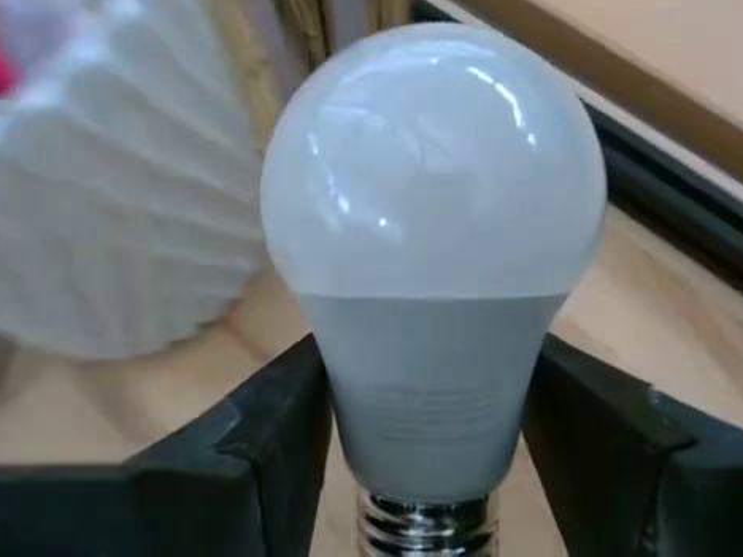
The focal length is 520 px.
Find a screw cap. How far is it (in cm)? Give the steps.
Location: (415, 524)
Endpoints: (358, 522), (497, 522)
Size in pixels = 497 - 358 = 139 px
Physical size: about 2.6 cm
Distance = focal length * physical size / size in pixels = 520 * 2.6 / 139 = 9.7 cm
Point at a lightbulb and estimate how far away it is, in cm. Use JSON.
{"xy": [427, 192], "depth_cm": 7.1}
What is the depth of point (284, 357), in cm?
9.0
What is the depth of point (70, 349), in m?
0.170
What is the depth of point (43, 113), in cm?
10.4
